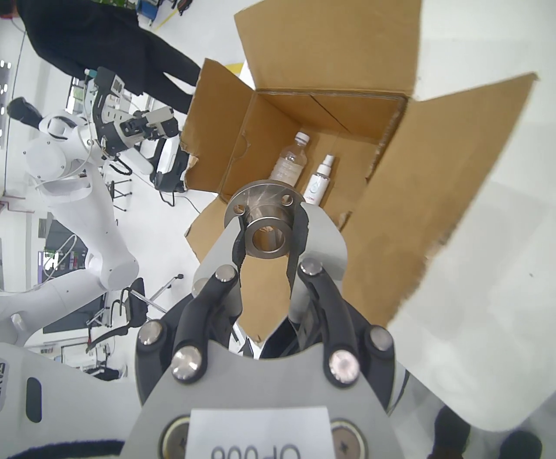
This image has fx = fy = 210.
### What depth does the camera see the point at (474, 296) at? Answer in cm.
~26.3 cm.

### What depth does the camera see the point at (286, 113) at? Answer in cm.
~46.5 cm.

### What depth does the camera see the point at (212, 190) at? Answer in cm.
~45.2 cm.

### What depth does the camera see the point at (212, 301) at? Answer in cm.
~7.5 cm.

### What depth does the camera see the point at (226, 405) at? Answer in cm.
~4.9 cm.

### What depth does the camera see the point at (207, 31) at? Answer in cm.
~256.0 cm.

